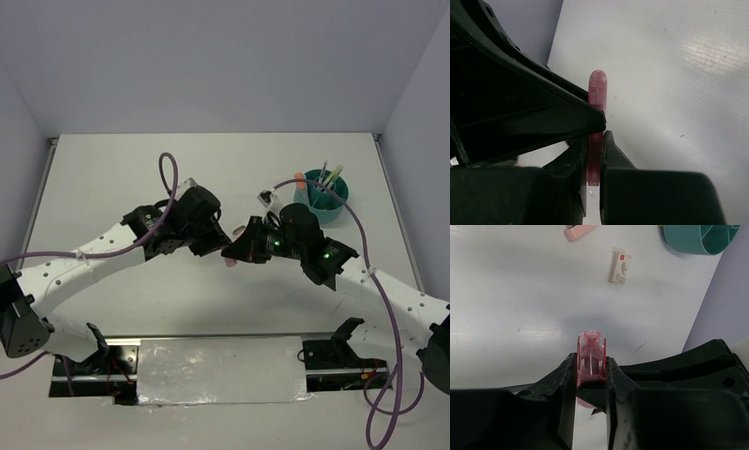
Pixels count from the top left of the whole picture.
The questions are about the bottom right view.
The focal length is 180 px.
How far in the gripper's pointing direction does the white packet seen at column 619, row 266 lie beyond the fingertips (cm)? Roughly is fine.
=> about 24 cm
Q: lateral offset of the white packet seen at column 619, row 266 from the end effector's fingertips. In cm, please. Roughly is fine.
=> 4 cm right
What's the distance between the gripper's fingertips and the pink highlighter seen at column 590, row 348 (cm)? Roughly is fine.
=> about 2 cm
